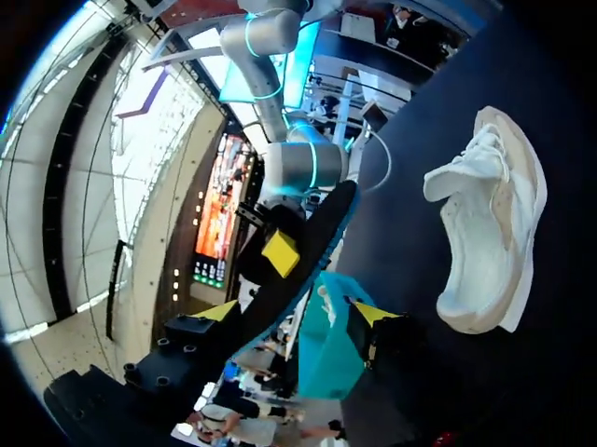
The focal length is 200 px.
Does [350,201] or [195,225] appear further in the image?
[195,225]

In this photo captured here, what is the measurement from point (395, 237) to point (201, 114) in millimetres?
6378

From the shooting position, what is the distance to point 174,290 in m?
5.68

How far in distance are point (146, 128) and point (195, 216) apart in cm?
349.5

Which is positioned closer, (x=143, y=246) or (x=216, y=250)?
(x=143, y=246)

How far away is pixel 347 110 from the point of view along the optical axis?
6.702 feet

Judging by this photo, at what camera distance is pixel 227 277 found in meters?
6.95

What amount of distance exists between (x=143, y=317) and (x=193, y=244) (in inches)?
125.73

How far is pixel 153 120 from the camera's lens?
129.78 inches

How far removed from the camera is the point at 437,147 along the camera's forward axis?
33.4 cm

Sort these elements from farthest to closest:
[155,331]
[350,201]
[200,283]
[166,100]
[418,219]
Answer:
1. [200,283]
2. [155,331]
3. [166,100]
4. [418,219]
5. [350,201]

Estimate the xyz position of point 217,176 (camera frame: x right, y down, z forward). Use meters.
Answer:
(-2.668, -1.763, 6.177)

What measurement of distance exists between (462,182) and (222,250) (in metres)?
7.11

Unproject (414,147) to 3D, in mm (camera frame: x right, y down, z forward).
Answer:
(325, -222, 439)

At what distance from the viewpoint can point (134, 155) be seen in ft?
10.79

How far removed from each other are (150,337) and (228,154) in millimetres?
6671

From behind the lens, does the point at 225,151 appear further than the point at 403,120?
Yes

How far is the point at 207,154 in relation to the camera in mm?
5721

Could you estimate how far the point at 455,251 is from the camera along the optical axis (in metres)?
0.17

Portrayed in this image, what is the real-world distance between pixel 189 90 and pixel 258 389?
7906 mm

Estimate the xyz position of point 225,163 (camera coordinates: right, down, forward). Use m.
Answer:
(-2.413, -2.205, 6.146)

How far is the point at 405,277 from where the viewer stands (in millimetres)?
390

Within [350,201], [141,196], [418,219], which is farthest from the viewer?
[141,196]
